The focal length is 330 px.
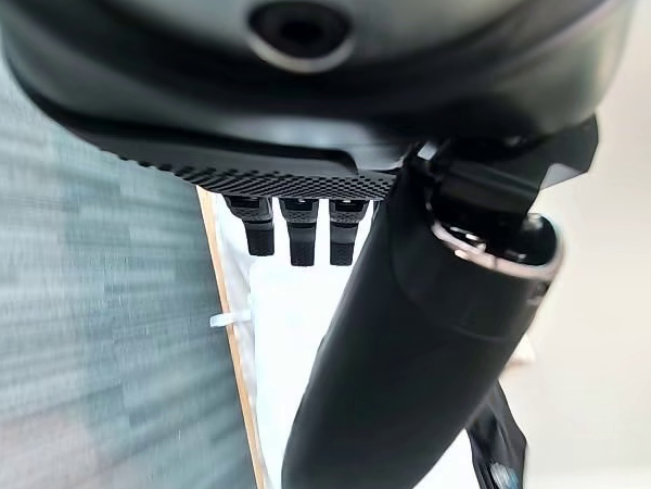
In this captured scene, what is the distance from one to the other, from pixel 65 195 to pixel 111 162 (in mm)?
146

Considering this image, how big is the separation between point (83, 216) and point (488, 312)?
839 millimetres

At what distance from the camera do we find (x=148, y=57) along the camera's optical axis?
4.9cm

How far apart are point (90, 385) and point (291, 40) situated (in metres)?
0.767

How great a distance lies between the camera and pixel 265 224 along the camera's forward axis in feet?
0.563

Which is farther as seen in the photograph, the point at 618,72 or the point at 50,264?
the point at 618,72

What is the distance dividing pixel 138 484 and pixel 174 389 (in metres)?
0.182

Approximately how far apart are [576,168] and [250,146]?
68mm

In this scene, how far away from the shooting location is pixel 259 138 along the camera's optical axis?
61mm

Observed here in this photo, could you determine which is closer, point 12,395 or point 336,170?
point 336,170

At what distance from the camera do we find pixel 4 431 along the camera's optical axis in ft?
1.613

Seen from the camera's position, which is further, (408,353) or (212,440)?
(212,440)

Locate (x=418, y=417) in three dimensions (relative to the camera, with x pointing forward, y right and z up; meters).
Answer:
(0.069, 0.020, -0.038)

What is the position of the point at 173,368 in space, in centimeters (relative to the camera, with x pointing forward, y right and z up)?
(76.4, -35.4, -28.9)

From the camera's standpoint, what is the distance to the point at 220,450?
80.3 centimetres

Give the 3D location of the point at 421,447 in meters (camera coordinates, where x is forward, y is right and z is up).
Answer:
(0.074, 0.022, -0.047)

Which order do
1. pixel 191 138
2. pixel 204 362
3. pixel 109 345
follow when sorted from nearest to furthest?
1. pixel 191 138
2. pixel 109 345
3. pixel 204 362

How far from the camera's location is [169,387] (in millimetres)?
744

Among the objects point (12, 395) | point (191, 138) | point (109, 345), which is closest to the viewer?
point (191, 138)

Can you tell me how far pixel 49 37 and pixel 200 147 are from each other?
2.5 centimetres

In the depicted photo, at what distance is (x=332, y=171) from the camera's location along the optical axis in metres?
0.071

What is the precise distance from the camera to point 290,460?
3.76 inches

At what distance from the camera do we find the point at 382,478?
3.27 inches
